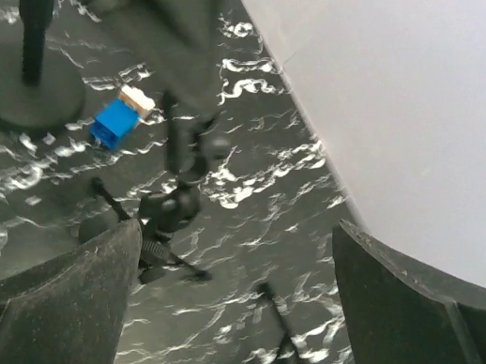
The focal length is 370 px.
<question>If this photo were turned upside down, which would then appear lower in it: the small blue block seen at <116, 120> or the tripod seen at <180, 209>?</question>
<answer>The small blue block</answer>
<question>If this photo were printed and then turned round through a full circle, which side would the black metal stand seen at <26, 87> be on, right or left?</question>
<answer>Left</answer>
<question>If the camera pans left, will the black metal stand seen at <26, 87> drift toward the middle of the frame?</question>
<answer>Yes</answer>
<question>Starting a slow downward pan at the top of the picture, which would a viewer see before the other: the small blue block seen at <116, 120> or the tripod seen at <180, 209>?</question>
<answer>The small blue block</answer>
